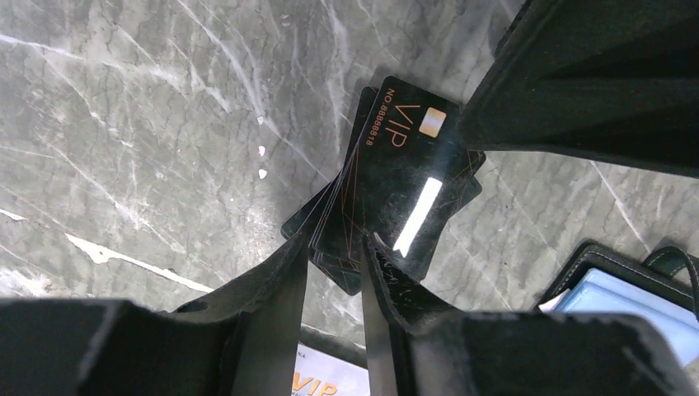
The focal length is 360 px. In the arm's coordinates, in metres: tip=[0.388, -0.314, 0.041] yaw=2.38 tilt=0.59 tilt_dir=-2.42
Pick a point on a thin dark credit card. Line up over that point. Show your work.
Thin dark credit card: pixel (411, 168)
Where the gripper would land: (333, 225)
Gap right in the picture ≈ 0.035 m
Gap up in the picture ≈ 0.027 m
Picture right, in the arm's axes = (cos(yaw), sin(yaw)) = (cos(2.38), sin(2.38)) = (-0.724, 0.690)
Picture up, in the arm's axes = (-sin(yaw), cos(yaw)) = (-0.690, -0.724)
Move = gap right × picture right + gap up × picture up = 0.035 × (-0.724, 0.690) + 0.027 × (-0.690, -0.724) = (-0.044, 0.005) m
New position = tip + move = (0.388, -0.314) + (-0.044, 0.005) = (0.344, -0.309) m
Distance to move = √((-0.044)² + 0.005²) = 0.044 m
Lined up already (within 0.02 m)? 0.044 ≥ 0.02, so no
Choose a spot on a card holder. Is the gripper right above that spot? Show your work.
Card holder: pixel (649, 274)
Where the gripper would land: (333, 225)
Gap right in the picture ≈ 0.170 m
Gap up in the picture ≈ -0.031 m
Picture right, in the arm's axes = (cos(yaw), sin(yaw)) = (cos(2.38), sin(2.38)) = (-0.724, 0.690)
Picture up, in the arm's axes = (-sin(yaw), cos(yaw)) = (-0.690, -0.724)
Move = gap right × picture right + gap up × picture up = 0.170 × (-0.724, 0.690) + (-0.031) × (-0.690, -0.724) = (-0.102, 0.140) m
New position = tip + move = (0.388, -0.314) + (-0.102, 0.140) = (0.286, -0.174) m
Distance to move = √((-0.102)² + 0.140²) = 0.173 m
Lined up (within 0.02 m)? 0.173 ≥ 0.02, so no
